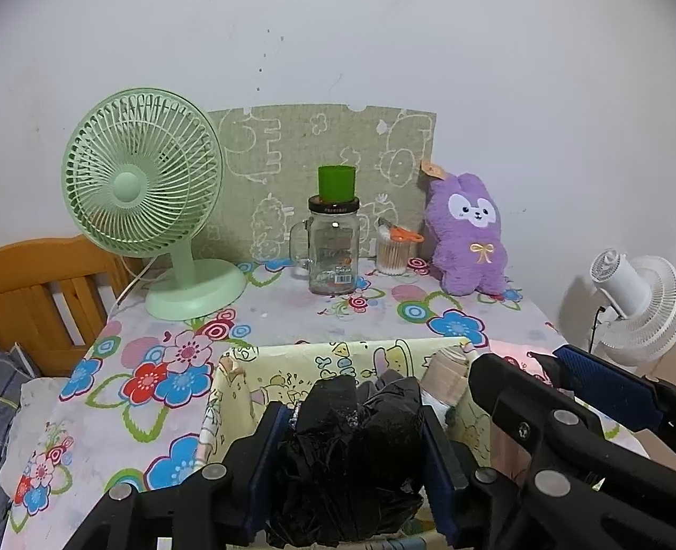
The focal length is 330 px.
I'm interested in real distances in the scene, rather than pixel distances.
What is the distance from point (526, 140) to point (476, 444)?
590 mm

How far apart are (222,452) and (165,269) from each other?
1.643ft

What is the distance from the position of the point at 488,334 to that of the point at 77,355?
0.904m

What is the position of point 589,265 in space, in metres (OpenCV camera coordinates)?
(0.660, -0.053, 0.677)

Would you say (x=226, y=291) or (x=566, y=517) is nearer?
(x=566, y=517)

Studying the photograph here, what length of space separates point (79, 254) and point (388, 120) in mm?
639

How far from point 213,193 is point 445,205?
35.7cm

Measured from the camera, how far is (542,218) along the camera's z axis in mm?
613

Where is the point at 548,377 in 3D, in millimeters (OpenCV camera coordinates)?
(82, 37, 103)

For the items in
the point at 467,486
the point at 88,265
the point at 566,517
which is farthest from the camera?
the point at 88,265

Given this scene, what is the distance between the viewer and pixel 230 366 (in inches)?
8.67

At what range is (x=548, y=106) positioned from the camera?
19.69 inches

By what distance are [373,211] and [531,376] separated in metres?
0.529

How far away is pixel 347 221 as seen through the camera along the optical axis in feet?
1.471

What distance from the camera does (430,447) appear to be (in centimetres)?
8.0

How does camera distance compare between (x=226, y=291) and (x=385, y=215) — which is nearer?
(x=226, y=291)

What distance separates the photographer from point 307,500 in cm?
7.7

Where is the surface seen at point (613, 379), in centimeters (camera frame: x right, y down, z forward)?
(10.3, 3.4, 8.4)

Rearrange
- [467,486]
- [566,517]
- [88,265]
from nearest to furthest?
[566,517] → [467,486] → [88,265]

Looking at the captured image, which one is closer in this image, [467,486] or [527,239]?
[467,486]

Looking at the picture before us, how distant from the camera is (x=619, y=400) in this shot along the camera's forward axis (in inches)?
3.13

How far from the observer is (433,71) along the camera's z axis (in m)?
0.476

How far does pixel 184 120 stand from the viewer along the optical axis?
298mm
